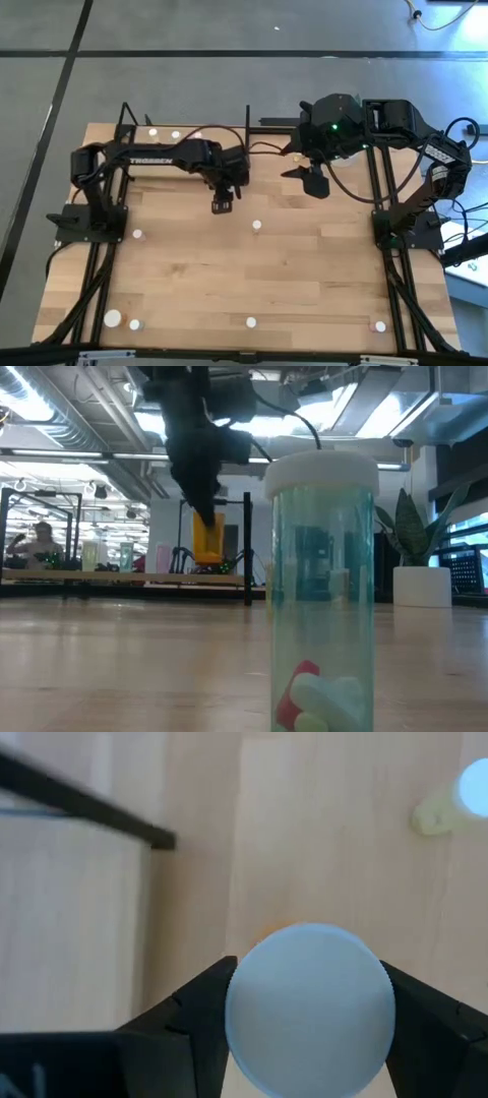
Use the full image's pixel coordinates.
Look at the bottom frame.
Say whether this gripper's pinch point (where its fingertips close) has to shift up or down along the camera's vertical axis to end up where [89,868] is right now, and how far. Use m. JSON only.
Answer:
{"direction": "up", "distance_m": 0.044}

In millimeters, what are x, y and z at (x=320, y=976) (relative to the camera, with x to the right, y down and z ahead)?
(19, 15, 81)

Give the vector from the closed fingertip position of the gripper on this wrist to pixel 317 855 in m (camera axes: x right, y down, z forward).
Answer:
(0.027, -0.058, 0.101)

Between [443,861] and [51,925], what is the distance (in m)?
0.234

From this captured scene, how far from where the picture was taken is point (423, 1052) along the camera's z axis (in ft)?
0.216

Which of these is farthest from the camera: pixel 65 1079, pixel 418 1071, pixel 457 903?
pixel 457 903

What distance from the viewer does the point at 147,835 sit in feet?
0.564

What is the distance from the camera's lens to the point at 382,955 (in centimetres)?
20.9

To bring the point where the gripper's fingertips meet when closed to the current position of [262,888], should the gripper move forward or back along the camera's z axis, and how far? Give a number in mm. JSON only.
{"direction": "forward", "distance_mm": 105}

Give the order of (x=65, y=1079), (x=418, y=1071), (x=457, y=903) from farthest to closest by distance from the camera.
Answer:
1. (x=457, y=903)
2. (x=418, y=1071)
3. (x=65, y=1079)

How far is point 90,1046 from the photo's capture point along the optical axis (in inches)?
1.45

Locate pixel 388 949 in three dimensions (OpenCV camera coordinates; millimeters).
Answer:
(96, 23, 208)

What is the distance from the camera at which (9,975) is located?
0.604ft

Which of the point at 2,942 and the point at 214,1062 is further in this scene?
the point at 2,942

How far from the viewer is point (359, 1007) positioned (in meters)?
0.080

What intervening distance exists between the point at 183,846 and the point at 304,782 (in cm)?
8.7

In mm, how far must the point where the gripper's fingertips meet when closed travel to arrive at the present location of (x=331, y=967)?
27

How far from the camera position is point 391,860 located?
0.671ft

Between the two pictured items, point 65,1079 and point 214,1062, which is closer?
point 65,1079

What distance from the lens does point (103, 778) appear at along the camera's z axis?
21.8 centimetres

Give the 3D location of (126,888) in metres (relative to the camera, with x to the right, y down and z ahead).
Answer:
(-0.059, -0.013, 0.175)

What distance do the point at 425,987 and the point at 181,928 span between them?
0.166 m

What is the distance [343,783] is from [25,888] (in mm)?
190

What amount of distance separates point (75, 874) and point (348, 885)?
0.157 meters

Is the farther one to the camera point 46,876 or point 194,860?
point 194,860

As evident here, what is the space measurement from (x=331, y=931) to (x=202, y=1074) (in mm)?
44

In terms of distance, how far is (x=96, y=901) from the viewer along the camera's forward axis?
177 millimetres
